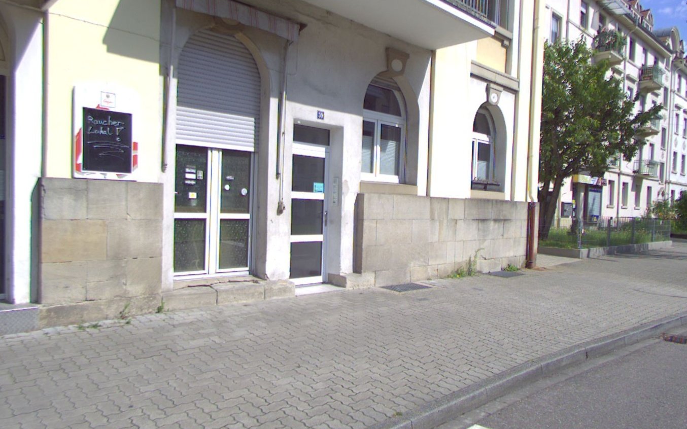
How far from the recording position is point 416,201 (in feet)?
29.6

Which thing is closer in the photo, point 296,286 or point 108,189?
point 108,189

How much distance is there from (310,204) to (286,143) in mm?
1733

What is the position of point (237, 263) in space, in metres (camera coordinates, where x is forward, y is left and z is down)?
(7.04, 1.49, 0.67)

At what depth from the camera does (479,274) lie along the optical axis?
10.2 m

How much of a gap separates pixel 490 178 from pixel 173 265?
7.54 m

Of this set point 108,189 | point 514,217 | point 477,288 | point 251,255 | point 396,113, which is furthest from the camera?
point 514,217

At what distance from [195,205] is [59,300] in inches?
78.8

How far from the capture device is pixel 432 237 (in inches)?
370

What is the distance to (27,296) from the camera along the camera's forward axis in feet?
16.4

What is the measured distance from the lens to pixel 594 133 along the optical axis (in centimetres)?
1768

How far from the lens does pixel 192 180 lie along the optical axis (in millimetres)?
6453

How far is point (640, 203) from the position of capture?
37837 mm

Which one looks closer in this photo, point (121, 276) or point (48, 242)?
point (48, 242)

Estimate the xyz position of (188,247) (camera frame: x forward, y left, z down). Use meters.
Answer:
(6.45, 2.00, 0.41)

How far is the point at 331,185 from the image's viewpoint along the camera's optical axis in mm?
8182

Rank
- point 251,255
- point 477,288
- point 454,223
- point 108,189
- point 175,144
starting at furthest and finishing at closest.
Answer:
point 454,223, point 477,288, point 251,255, point 175,144, point 108,189

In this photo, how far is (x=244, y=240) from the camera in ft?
23.8

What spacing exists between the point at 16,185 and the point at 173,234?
171 centimetres

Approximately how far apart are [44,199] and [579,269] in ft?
35.7

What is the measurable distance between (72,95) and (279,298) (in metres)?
3.43

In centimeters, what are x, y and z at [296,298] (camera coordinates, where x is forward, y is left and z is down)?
(695, 65, 112)

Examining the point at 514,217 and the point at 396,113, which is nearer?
the point at 396,113
